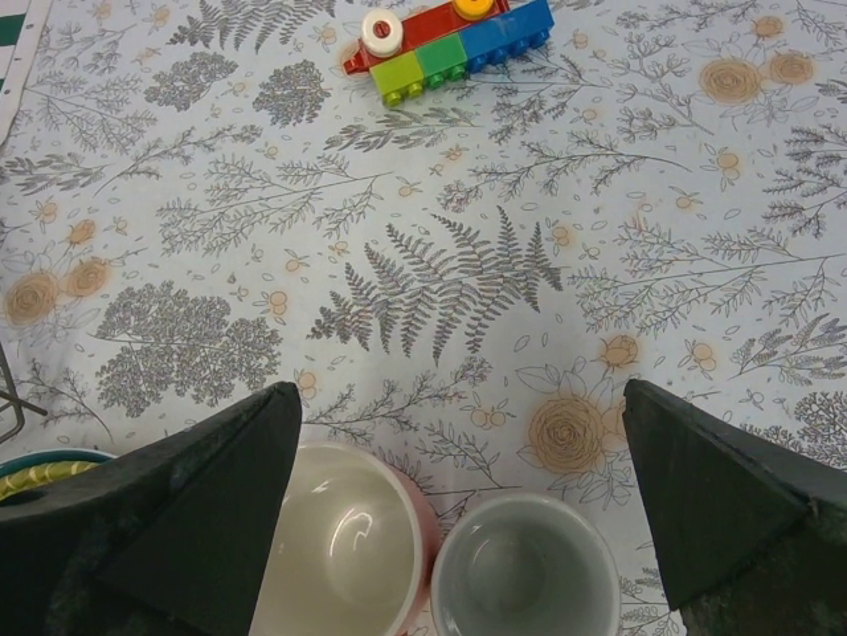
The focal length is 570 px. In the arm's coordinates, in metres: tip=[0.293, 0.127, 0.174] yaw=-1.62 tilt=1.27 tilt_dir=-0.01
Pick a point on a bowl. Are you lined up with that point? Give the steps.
Bowl: at (357, 537)
Spot straight below the gripper: (505, 480)
Error right in the picture ≈ -0.079 m
Error up in the picture ≈ -0.028 m
Picture right, in the arm's axes = (cos(yaw), sin(yaw)) = (cos(-1.62), sin(-1.62)) = (-0.049, -0.999)
Picture up, in the arm's axes = (-sin(yaw), cos(yaw)) = (0.999, -0.049)
Move = error right * picture right + error up * picture up = -0.079 * (-0.049, -0.999) + (-0.028) * (0.999, -0.049) = (-0.024, 0.080) m
New position = tip + move = (0.293, 0.127) + (-0.024, 0.080) = (0.269, 0.207) m
Distance to move = sqrt((-0.024)^2 + 0.080^2) = 0.084 m
Lined up (within 0.02 m)? 0.084 >= 0.02, so no
